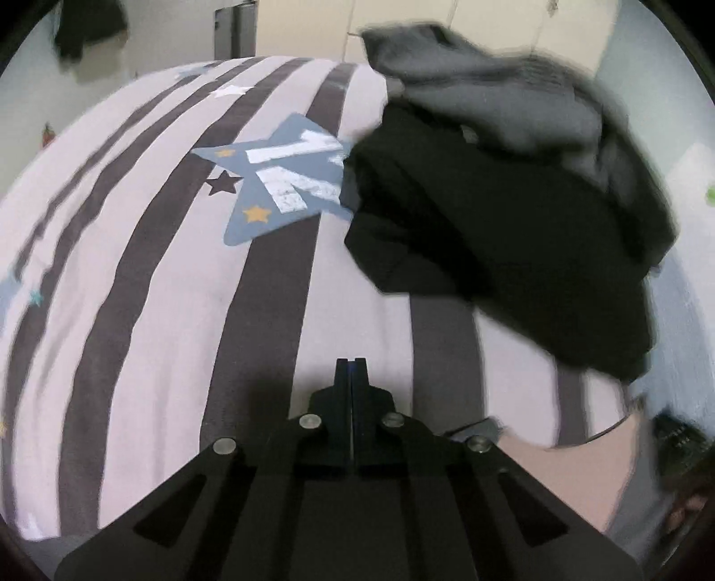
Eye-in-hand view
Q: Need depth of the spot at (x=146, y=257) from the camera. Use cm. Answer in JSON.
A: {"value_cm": 16.8}
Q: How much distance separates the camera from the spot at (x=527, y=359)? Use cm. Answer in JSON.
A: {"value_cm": 16.0}
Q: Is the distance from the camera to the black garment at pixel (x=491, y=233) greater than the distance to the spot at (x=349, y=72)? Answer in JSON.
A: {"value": false}
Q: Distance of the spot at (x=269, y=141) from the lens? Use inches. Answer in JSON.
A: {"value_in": 10.0}
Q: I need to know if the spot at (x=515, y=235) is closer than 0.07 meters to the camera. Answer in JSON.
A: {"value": false}
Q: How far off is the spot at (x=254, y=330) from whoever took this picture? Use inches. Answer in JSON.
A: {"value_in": 6.1}
